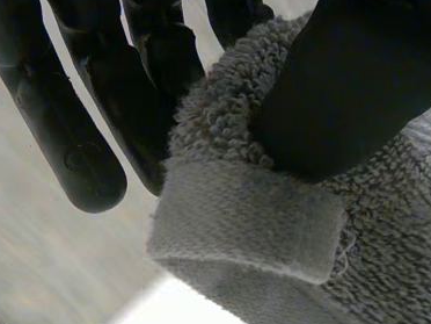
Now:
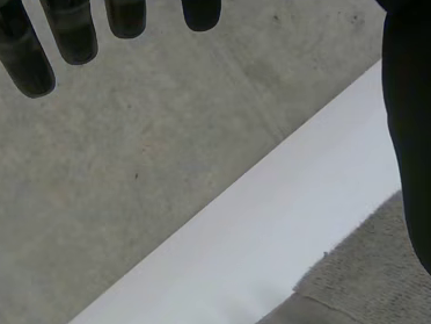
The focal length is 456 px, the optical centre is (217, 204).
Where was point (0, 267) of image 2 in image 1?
[69, 266]
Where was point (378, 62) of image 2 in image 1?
hidden
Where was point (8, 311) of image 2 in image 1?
[77, 302]
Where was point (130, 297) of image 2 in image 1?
[185, 288]
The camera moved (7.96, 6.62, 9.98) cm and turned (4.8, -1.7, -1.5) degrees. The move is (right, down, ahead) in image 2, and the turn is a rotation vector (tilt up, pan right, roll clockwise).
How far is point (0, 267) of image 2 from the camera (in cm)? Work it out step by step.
In image 1: (69, 266)
Lens distortion: small
Without the rotation = (69, 266) rotated by (-4.8, 1.7, 1.5) degrees = (80, 301)
Disparity in x = 80 − 0 = 80 px
Pixels from centre = 80 − 217 = -137 px
Depth = (focal length × move right − pixels from centre × move ahead) / disparity = (456 × 7.96 − (-137) × 9.98) / 80 = (3629.76 − (-1367.26)) / 80 = 4997.02 / 80 = 62.5 cm
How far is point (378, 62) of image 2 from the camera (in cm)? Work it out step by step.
In image 1: hidden, so can't triangulate
Depth by eye ≈ 72.4 cm
